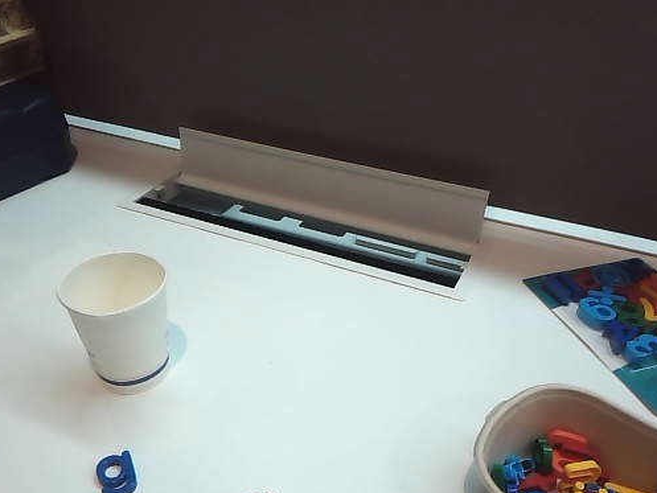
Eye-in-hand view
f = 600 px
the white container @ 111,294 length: 100 mm.
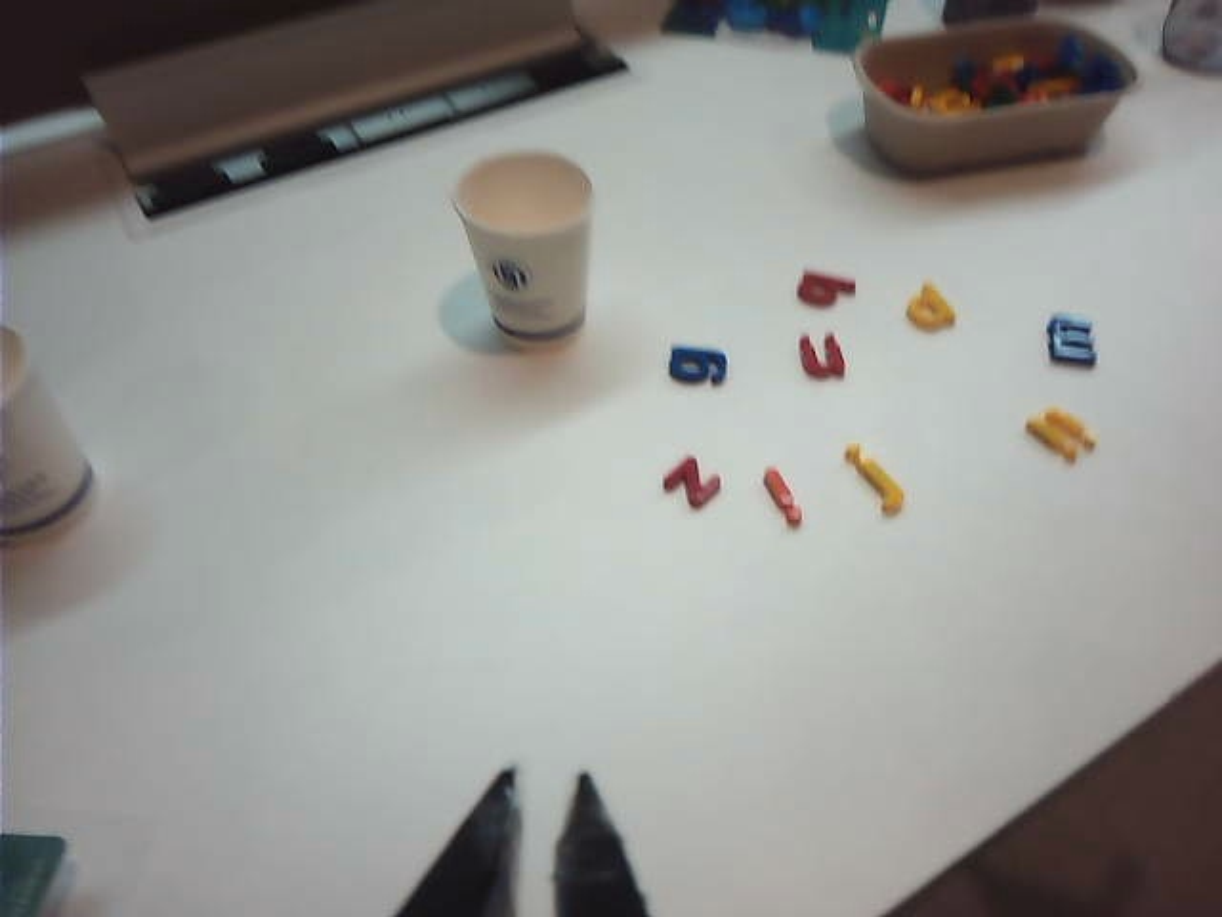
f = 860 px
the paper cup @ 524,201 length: 100 mm.
